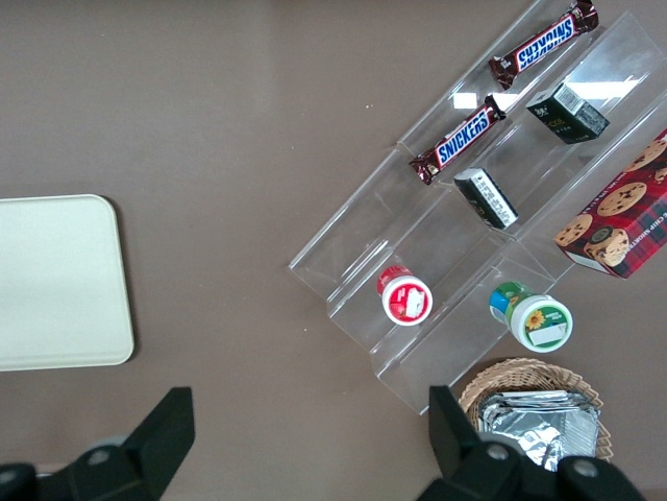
Input: does the surface at [600, 243] sit closer to the lens than the surface at [373, 60] does
[a] Yes
[b] No
Output: a
Input: Depth estimate for the surface at [485, 103], please.
[a] 11.6 inches
[b] 19.0 inches
Output: b
Input: Tell me if the surface at [148, 297] is nearer to the camera than 40 inches.
[a] No
[b] Yes
Output: b
Input: How far away from the viewer does the surface at [585, 190] sit?
[a] 66.2 inches
[b] 37.2 inches
[c] 117.5 inches
[d] 21.0 inches
Output: d
Input: What's the depth of the surface at [510, 381] in this frame?
[a] 23.7 inches
[b] 11.3 inches
Output: a
Input: What's the distance from my viewpoint to the surface at [376, 122]?
[a] 13.8 inches
[b] 22.4 inches
Output: b
Input: Can you measure the surface at [373, 60] to the surface at [510, 381]?
[a] 11.1 inches
[b] 6.4 inches
[c] 19.3 inches
[d] 3.7 inches
Output: c
